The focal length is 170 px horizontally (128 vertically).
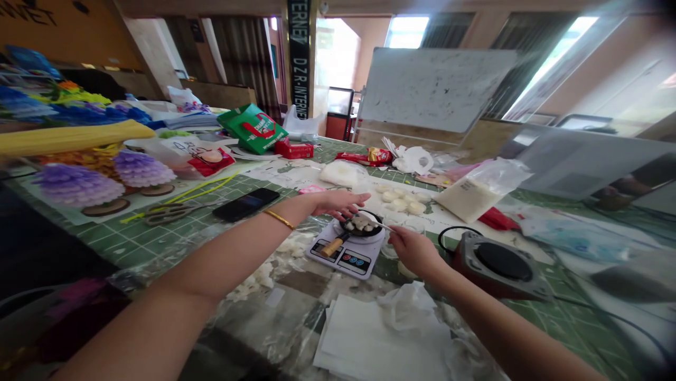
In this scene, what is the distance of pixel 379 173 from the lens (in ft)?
2.659

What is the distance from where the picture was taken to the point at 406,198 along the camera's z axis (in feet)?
1.859

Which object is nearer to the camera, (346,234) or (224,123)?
(346,234)

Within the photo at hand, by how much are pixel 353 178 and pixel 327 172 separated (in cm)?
10.4

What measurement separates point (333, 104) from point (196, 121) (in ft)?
8.254

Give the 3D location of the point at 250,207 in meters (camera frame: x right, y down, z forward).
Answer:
(-0.257, 0.058, 0.467)

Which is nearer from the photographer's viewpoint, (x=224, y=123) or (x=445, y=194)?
(x=445, y=194)

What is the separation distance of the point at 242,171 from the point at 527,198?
4.143 feet

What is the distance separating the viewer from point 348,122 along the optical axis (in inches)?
116.18

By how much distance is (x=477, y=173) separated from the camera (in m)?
0.486

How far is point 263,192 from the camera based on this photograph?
0.535 m

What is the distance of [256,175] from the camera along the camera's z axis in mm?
633

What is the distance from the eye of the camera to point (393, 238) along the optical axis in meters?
0.309

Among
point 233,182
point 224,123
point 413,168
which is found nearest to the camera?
point 233,182

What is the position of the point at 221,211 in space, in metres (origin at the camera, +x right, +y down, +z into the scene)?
(-0.320, 0.070, 0.442)

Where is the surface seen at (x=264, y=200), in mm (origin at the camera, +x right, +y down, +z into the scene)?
(-231, 34, 500)

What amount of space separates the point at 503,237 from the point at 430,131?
2021mm

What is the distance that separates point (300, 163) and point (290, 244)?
546mm

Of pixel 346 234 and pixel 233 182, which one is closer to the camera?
pixel 346 234

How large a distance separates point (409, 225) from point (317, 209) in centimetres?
30.7

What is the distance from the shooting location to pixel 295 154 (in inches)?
32.15

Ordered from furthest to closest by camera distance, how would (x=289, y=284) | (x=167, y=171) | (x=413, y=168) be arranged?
(x=413, y=168)
(x=167, y=171)
(x=289, y=284)

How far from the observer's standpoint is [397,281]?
1.070 ft
